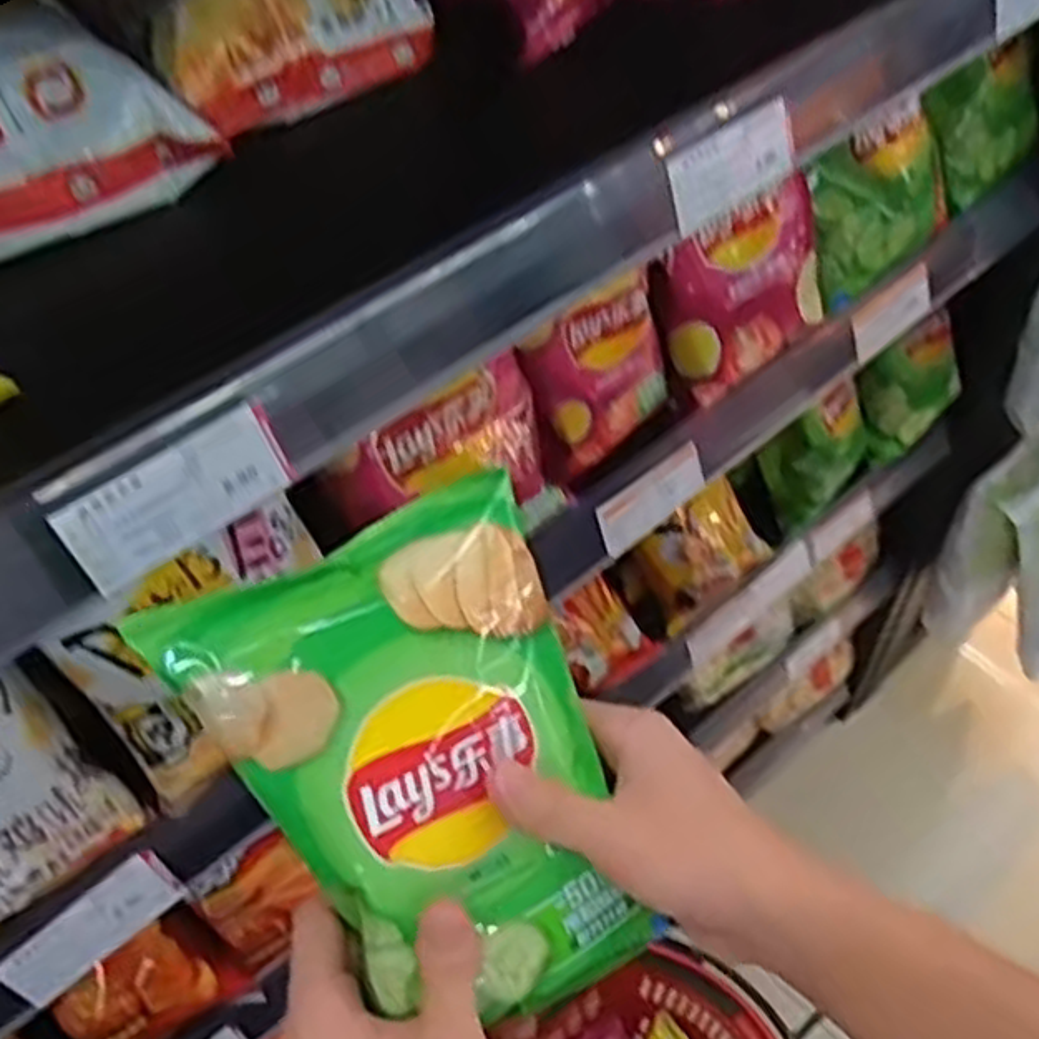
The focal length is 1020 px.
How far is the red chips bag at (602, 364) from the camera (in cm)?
67.3
